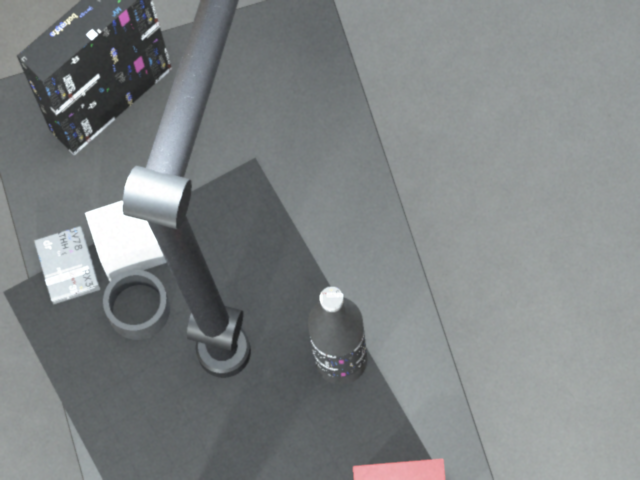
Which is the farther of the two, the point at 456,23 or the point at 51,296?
the point at 456,23

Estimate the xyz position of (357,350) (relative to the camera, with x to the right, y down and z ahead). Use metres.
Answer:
(0.052, 0.154, 3.188)

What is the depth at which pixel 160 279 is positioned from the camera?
3.378m

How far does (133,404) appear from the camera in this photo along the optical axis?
331.9 centimetres

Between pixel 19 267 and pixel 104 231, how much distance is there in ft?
3.312

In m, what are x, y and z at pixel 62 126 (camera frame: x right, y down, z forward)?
(-0.376, -0.166, 3.341)

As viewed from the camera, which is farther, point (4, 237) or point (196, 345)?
point (4, 237)

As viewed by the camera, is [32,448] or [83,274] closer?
[83,274]

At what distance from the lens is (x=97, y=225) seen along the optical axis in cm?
330.9

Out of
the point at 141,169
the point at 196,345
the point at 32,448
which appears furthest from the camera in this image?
the point at 32,448

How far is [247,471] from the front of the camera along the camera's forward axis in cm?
327.8

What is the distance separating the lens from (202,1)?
2.783m

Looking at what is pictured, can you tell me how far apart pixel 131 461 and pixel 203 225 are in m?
0.371

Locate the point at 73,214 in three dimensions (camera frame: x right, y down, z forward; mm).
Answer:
(-368, -38, 3421)

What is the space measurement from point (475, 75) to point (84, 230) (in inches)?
46.68

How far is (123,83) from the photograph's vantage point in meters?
3.391

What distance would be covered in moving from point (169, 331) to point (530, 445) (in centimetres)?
100.4

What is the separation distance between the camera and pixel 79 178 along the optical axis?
3439 millimetres

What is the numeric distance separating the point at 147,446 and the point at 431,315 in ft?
1.489

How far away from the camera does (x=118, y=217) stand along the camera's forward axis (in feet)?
10.865

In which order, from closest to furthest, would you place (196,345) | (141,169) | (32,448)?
(141,169) → (196,345) → (32,448)

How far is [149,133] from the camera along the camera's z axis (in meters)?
3.456

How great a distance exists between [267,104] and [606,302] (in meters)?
1.007
